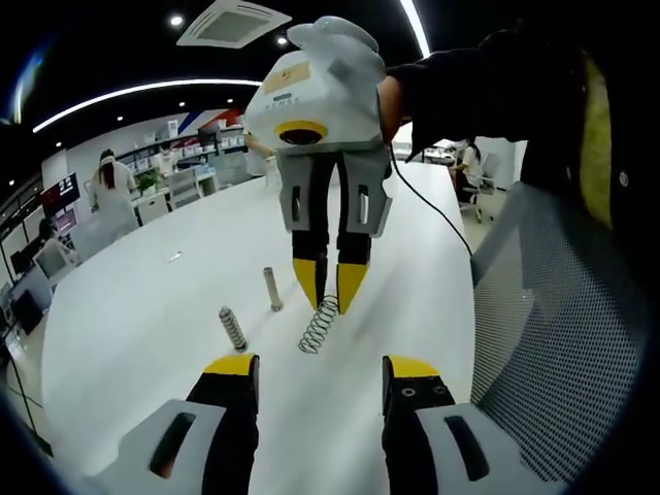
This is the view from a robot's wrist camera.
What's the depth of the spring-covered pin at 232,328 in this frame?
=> 19.6 cm
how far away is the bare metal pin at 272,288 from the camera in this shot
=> 25.2 cm
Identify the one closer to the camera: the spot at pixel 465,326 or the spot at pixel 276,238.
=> the spot at pixel 465,326
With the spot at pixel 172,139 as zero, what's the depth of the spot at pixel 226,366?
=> -356.1 cm
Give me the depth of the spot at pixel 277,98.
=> 8.1 cm
